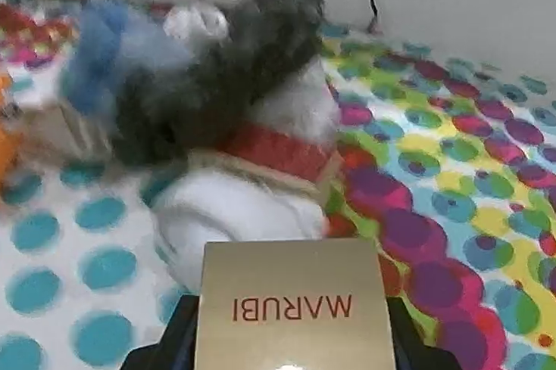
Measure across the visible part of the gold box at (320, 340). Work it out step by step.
Actual size ≈ 4.3 cm
Edge pixels: (195, 344), (393, 338)
Apparent size = √((393 − 195)² + (344 − 338)²) = 198 px
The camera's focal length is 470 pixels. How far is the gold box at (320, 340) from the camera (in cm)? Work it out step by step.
Depth = focal length × actual size / apparent size = 470 × 4.3 / 198 = 10.2 cm
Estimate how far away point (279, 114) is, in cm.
22.0
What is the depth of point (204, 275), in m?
0.109
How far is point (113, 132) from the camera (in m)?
0.213
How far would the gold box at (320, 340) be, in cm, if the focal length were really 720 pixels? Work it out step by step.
Depth = focal length × actual size / apparent size = 720 × 4.3 / 198 = 15.6 cm
